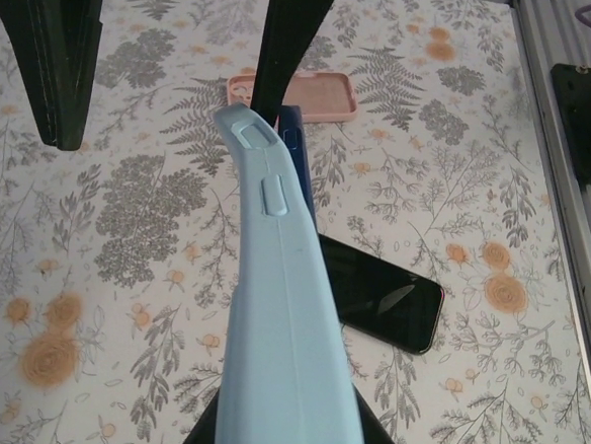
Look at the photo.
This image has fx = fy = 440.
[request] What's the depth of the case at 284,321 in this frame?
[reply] Close to 6.3 centimetres.
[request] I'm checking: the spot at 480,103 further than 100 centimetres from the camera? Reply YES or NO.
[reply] NO.
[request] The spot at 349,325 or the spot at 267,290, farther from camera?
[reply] My answer is the spot at 349,325.
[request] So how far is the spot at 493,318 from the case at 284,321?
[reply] About 38.6 centimetres.
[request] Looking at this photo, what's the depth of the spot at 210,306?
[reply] Roughly 38.0 centimetres.
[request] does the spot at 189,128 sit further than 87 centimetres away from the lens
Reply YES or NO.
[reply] NO.
